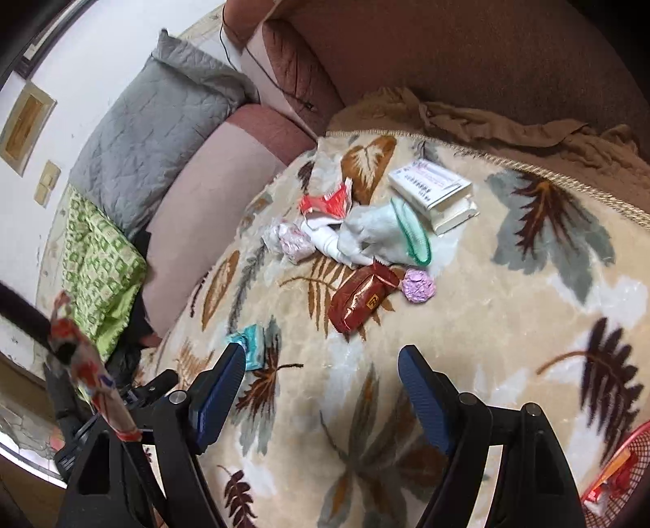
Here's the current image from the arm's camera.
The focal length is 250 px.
The pinkish plastic scrap seen at (291, 244) and the leaf-patterned blanket seen at (467, 325) sit about 218 mm from each other.
Weighing the white box seen at (433, 189) against the pinkish plastic scrap seen at (291, 244) for camera distance, the nearer is the white box.
The crumpled purple foil ball seen at (419, 285) lies at roughly 190 mm from the camera.
Going straight from the brown snack wrapper seen at (360, 299) to the spot at pixel (322, 96) covers 574 mm.
The camera sees the torn red wrapper seen at (327, 203) at a depth of 325 mm.
By my estimate, the brown snack wrapper seen at (360, 299) is 213 mm from the camera.
